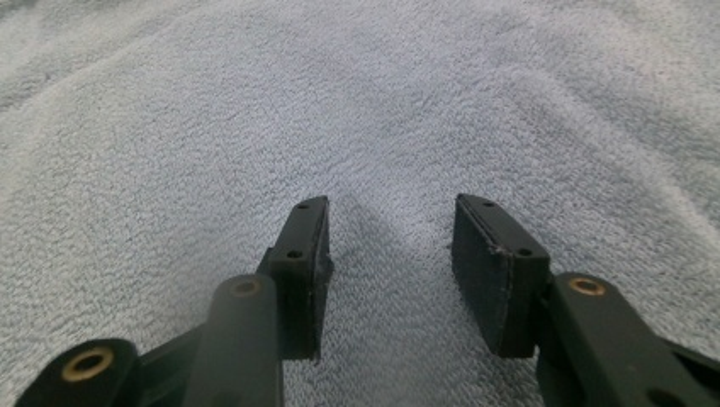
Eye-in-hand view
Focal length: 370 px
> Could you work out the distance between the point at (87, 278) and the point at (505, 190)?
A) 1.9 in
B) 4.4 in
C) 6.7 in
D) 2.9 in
C)
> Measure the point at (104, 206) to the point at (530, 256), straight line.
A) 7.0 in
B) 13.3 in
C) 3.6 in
A)
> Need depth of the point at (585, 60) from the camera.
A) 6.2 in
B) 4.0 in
A)
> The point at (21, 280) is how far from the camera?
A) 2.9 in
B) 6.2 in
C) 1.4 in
B)
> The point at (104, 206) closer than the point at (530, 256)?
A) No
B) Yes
A)
